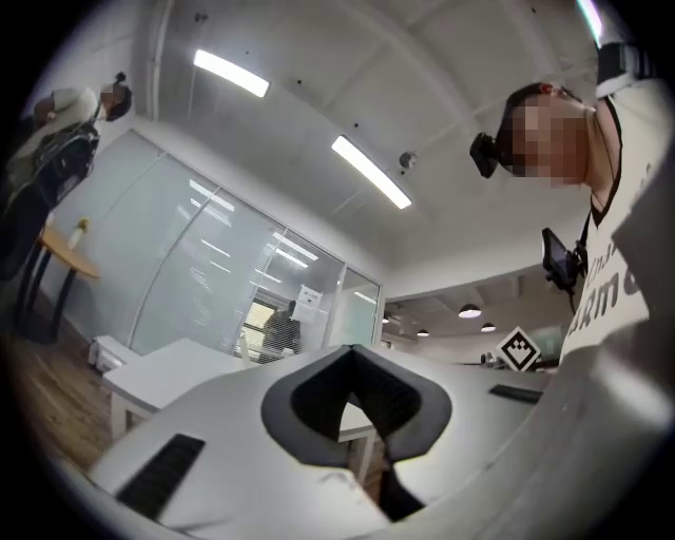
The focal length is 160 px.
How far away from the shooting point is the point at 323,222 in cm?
256.8

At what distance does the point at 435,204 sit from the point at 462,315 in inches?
100.38

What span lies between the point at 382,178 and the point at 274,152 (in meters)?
1.90

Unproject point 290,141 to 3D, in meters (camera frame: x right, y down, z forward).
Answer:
(-0.822, -1.930, 2.013)

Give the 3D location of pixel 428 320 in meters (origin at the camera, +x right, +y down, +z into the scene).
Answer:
(3.634, 2.297, 6.153)

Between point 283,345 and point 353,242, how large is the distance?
6.682ft

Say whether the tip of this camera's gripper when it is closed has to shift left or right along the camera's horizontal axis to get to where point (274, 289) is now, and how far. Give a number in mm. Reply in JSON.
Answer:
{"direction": "left", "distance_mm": 847}

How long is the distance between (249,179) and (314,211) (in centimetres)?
111.3

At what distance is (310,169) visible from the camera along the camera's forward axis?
239.1 centimetres

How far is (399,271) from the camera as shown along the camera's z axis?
3.03 meters

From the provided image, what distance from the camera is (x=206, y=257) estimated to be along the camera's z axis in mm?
1416

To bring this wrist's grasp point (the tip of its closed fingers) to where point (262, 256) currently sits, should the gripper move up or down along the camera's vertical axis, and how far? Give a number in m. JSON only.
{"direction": "up", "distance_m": 0.175}

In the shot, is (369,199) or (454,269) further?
(369,199)

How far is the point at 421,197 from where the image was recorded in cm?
248.4

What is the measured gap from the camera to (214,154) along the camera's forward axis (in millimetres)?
1621

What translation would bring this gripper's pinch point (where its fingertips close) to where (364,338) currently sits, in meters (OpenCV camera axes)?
(0.335, 1.141, 2.396)

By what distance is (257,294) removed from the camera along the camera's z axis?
1.69 m

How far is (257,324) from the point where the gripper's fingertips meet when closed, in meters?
1.88

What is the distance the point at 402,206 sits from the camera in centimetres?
189.0

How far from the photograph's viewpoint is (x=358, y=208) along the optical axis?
2917 millimetres

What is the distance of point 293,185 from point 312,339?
2363 mm

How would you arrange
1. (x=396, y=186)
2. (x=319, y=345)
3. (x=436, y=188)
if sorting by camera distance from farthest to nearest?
(x=436, y=188), (x=319, y=345), (x=396, y=186)

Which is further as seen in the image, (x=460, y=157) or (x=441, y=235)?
(x=441, y=235)

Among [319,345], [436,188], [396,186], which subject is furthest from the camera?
[436,188]

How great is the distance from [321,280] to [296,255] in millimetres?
489

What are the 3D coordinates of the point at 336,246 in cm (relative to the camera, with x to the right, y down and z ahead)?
(-11.4, -34.0, 261.6)

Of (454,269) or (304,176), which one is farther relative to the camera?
(304,176)
